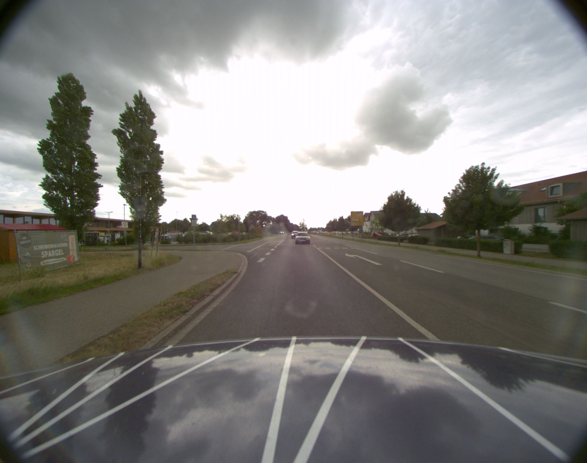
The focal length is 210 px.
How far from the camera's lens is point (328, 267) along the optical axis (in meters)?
8.84

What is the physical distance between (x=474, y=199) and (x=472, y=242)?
38.7 feet

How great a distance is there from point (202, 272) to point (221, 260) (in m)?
3.88

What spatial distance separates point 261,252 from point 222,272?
24.3 feet

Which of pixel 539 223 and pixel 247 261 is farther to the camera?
pixel 539 223

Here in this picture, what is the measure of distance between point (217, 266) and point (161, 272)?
234 centimetres

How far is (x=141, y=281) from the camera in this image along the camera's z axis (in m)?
7.25

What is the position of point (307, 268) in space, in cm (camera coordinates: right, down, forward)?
(56, 149, 899)

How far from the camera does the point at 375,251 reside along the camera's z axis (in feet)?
50.0

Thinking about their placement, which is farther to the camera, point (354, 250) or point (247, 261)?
point (354, 250)

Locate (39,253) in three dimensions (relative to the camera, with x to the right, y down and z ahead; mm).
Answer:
(-10929, 843, 8820)

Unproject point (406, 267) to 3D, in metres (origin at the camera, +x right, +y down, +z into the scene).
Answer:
(4.73, 1.42, 8.69)

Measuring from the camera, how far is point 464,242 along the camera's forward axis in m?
23.6

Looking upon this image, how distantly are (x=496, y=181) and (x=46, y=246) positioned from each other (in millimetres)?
26210

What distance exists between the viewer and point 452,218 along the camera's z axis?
49.2 feet

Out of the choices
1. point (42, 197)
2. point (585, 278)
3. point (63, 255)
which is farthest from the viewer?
point (42, 197)

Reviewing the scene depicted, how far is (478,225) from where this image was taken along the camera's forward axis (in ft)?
49.0

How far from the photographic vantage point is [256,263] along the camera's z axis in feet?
35.5

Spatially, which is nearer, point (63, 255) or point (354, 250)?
point (63, 255)

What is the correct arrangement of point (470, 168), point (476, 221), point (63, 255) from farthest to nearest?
1. point (470, 168)
2. point (476, 221)
3. point (63, 255)

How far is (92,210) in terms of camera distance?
21871mm

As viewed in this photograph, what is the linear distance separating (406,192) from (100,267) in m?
30.6

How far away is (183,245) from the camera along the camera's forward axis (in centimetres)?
2773
